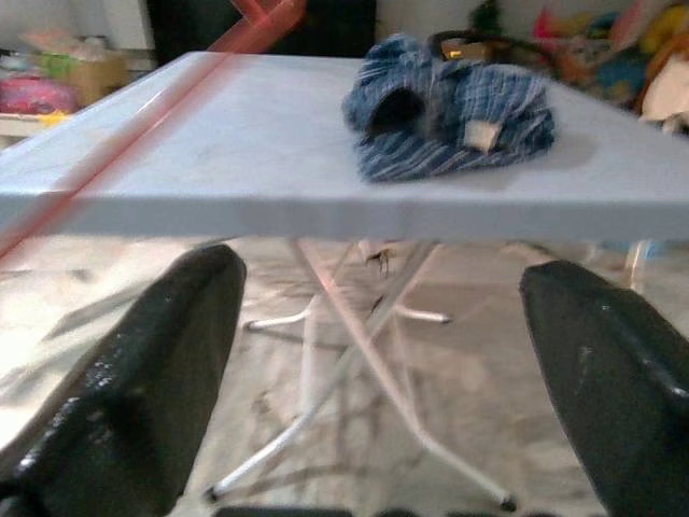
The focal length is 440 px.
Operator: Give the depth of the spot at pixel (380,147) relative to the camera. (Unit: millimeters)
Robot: 360 mm
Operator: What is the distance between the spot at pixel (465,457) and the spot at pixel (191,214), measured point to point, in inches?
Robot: 33 in
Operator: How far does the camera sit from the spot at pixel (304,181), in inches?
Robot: 14 in
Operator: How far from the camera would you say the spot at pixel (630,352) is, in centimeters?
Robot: 7 cm
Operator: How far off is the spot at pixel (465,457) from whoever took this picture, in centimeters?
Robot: 93 cm
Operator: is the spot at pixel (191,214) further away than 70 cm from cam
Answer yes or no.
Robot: no
